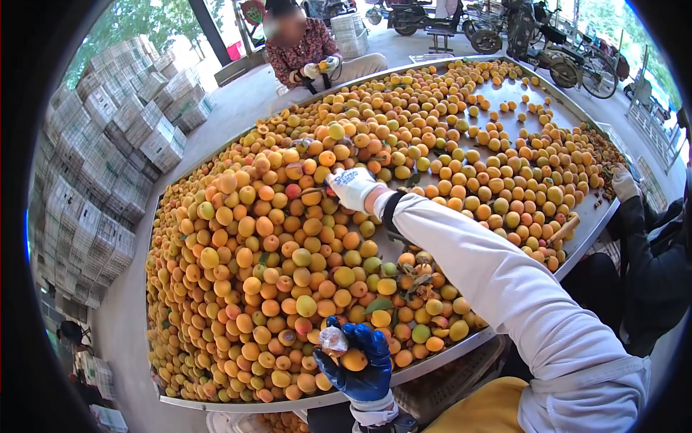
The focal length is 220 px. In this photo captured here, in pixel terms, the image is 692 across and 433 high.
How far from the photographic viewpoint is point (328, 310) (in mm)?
418

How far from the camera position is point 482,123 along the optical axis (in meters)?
0.71

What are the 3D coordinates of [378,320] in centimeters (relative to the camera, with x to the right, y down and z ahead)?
(2.9, 20.4, 40.8)

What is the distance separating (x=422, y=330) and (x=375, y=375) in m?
0.15

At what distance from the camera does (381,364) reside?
0.29 m

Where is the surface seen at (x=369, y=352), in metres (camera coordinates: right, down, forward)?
(0.008, 0.203, 0.292)

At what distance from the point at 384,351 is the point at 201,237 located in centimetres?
47.9

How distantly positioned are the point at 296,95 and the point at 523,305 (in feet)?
4.09

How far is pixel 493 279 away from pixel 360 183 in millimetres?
308

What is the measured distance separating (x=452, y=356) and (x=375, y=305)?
0.19 metres

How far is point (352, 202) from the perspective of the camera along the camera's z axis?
1.443ft

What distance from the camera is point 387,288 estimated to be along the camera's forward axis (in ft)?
1.45

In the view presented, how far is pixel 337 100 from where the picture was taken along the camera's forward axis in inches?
30.16

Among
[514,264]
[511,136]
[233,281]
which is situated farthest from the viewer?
[511,136]

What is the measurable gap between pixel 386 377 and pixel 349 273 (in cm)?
23.4

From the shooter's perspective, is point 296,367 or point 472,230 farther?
point 296,367

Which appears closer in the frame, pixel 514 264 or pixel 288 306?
pixel 514 264

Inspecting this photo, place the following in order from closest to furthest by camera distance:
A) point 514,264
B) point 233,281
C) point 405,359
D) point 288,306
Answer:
point 514,264 < point 405,359 < point 288,306 < point 233,281

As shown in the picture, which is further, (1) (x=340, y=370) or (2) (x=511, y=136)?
(2) (x=511, y=136)

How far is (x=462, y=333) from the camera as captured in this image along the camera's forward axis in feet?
1.21

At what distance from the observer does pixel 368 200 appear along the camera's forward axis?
42.4 cm

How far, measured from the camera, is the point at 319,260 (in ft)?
1.59

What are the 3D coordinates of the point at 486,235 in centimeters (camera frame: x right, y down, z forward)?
(16.2, 2.3, 26.1)
